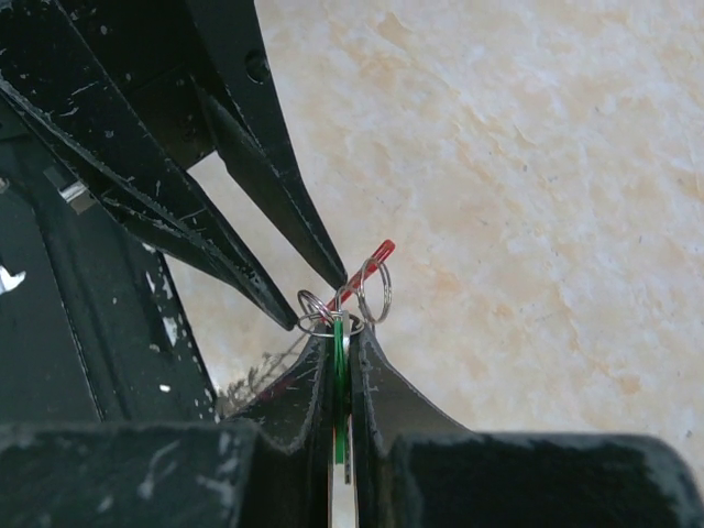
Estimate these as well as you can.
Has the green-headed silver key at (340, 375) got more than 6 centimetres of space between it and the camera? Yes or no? yes
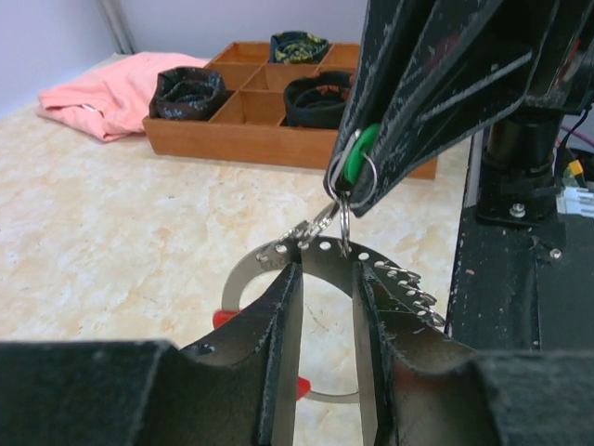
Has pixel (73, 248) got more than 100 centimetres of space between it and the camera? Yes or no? no
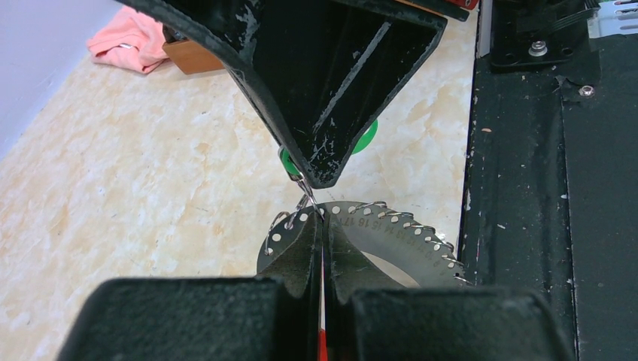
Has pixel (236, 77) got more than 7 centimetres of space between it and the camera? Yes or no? yes
